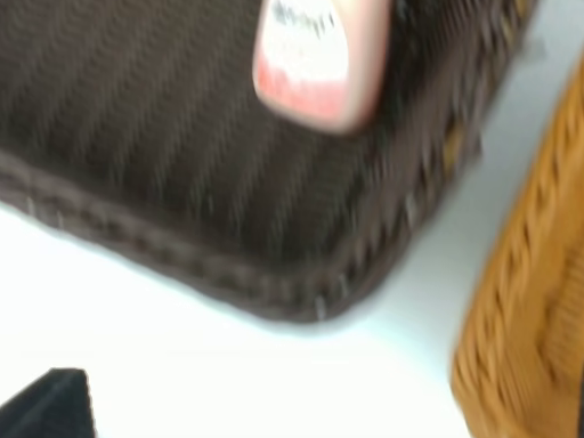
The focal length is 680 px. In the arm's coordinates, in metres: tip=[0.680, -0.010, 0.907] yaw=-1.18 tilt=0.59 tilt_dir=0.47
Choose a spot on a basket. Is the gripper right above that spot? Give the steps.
Basket: pixel (580, 283)
Spot straight below the gripper: (346, 376)
Gap right in the picture ~ 0.097 m
Gap up in the picture ~ 0.037 m
Picture right, in the arm's axes = (cos(yaw), sin(yaw)) = (cos(-1.18), sin(-1.18)) = (0.381, -0.925)
Picture up, in the arm's axes = (-sin(yaw), cos(yaw)) = (0.925, 0.381)
Move = gap right * picture right + gap up * picture up = 0.097 * (0.381, -0.925) + 0.037 * (0.925, 0.381) = (0.071, -0.076) m
Goal = tip + move = (0.680, -0.010) + (0.071, -0.076) = (0.751, -0.086) m
Distance to move = sqrt(0.071**2 + (-0.076)**2) = 0.104 m
Lined up (within 0.02 m)? 0.104 >= 0.02, so no
